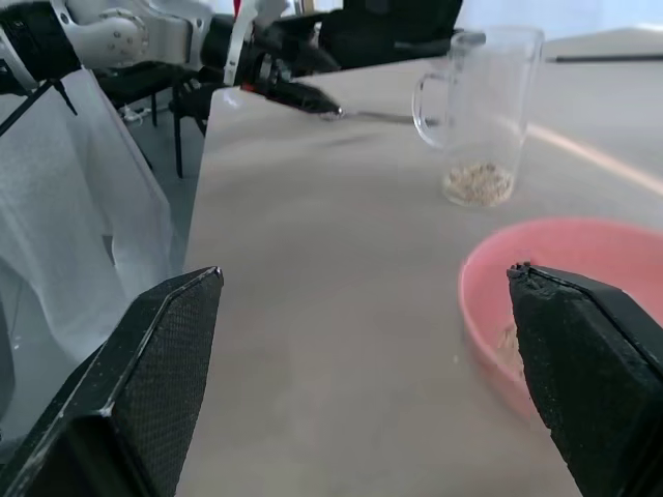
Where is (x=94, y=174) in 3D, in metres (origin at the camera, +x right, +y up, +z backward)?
(-0.465, 0.148, -0.815)

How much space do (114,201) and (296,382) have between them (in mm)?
785

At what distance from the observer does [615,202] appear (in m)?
0.328

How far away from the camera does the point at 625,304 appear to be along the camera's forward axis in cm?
7.1

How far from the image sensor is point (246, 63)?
420 mm

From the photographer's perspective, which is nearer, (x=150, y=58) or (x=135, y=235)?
(x=150, y=58)

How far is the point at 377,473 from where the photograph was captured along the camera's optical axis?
18.3cm

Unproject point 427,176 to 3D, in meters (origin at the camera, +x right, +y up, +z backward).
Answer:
(0.097, 0.069, -0.394)

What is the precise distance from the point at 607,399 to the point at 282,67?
1.477 ft

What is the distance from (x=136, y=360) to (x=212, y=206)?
0.341 metres

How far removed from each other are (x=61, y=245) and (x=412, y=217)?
2.398 feet

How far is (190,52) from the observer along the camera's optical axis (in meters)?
0.405

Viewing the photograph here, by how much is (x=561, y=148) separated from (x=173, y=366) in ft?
1.456

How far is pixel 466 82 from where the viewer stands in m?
0.309

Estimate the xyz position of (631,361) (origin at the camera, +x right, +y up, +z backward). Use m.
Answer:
(0.045, -0.017, -0.060)

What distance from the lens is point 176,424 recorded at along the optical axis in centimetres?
7.0

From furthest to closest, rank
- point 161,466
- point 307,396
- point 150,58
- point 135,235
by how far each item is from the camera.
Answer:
point 135,235
point 150,58
point 307,396
point 161,466

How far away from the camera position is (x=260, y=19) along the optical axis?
410 mm

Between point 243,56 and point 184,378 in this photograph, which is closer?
point 184,378

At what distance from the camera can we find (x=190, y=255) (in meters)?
0.334

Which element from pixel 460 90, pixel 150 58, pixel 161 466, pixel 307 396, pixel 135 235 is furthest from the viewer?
pixel 135 235

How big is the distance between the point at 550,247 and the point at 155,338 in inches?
9.08

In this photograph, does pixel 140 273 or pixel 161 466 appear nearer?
pixel 161 466
